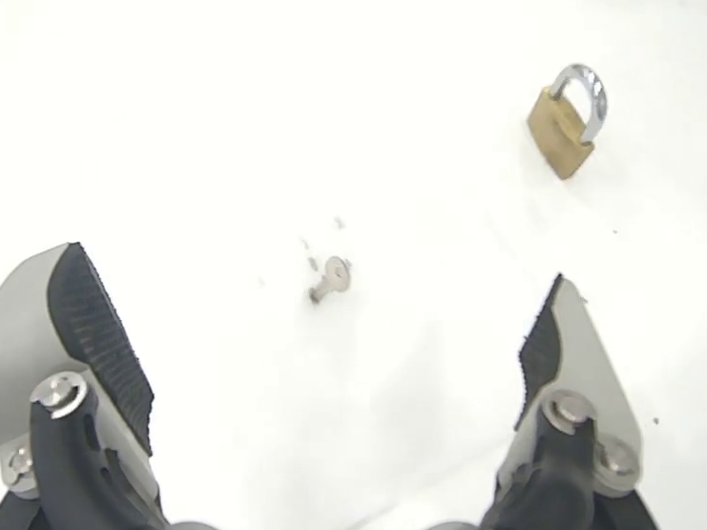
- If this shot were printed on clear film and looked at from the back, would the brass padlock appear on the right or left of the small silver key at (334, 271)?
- Left.
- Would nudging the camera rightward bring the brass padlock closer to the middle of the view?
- Yes.
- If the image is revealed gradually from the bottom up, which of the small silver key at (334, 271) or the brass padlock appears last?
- The brass padlock.
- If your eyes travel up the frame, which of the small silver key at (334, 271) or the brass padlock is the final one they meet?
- The brass padlock.
